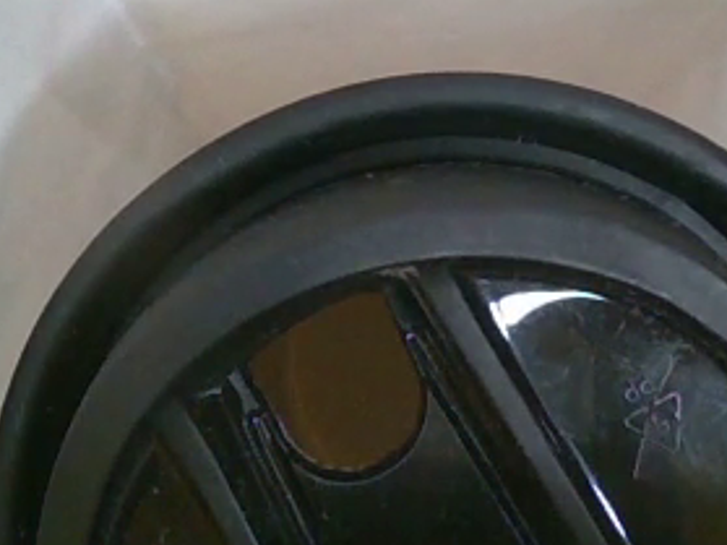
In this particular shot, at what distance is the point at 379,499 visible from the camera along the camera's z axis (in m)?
0.081

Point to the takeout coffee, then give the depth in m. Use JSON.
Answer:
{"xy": [459, 522], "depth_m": 0.081}

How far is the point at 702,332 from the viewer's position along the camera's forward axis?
76mm

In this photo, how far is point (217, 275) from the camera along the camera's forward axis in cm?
7.8

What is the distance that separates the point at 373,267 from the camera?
0.076 metres

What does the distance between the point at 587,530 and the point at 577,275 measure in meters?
0.020

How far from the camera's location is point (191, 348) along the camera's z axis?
0.077 metres

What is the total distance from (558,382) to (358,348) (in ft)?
0.052

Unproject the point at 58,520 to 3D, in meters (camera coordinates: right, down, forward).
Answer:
(-0.023, 0.019, 0.081)

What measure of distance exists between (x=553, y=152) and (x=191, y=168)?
3.2cm

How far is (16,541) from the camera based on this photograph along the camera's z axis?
9.3cm

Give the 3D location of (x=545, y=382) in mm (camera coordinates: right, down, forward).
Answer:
(14, 8, 79)

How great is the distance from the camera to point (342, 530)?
0.268 ft

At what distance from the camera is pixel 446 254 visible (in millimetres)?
76

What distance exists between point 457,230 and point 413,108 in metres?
0.017
